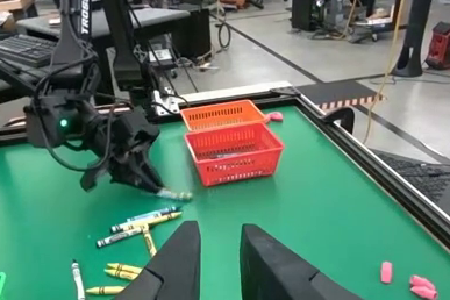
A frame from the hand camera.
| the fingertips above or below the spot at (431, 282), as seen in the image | above |
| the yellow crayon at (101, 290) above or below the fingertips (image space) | below |
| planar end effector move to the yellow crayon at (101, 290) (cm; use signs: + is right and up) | [-11.5, -24.6] |
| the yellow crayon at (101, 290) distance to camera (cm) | 46.0 |
